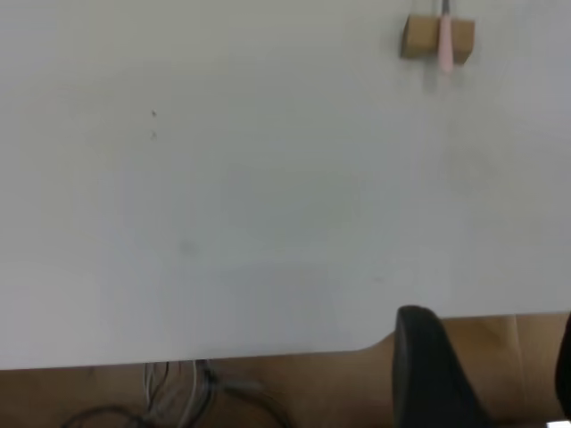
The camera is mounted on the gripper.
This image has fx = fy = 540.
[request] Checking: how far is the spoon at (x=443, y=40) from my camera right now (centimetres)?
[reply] 50.9 centimetres.
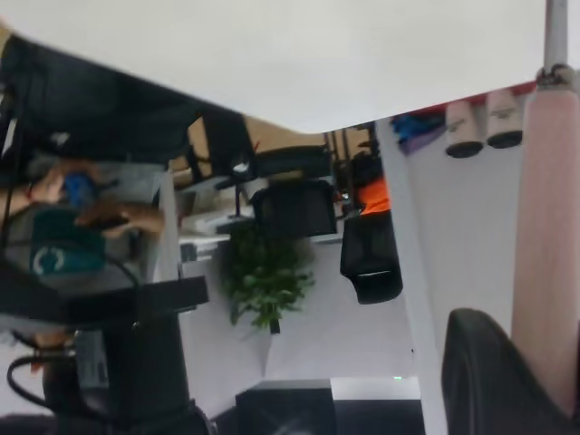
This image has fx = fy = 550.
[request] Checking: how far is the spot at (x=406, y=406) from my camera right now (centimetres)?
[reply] 385.3 centimetres.
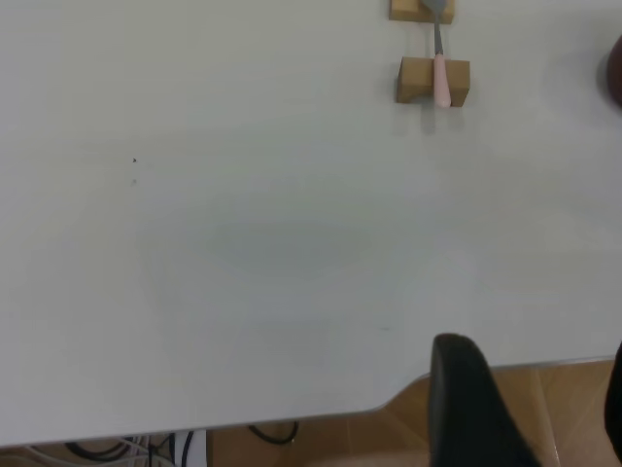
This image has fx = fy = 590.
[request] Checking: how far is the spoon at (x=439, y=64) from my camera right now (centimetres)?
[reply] 53.8 centimetres.
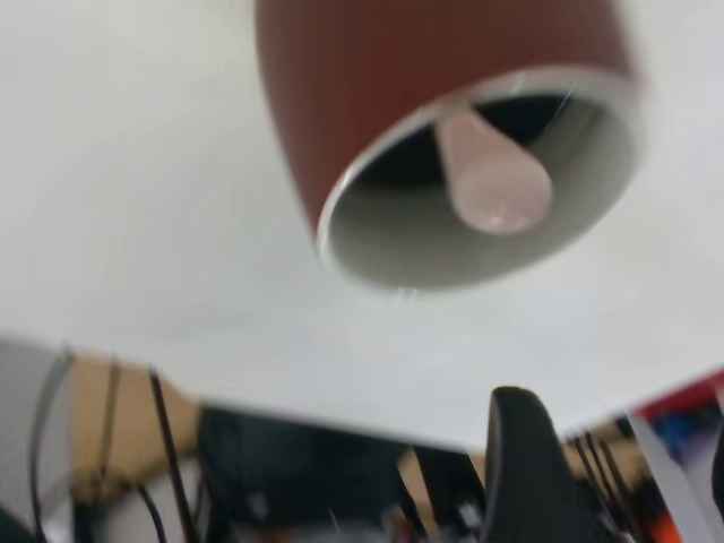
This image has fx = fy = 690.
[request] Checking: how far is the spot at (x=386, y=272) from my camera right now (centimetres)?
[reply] 18.4 centimetres.
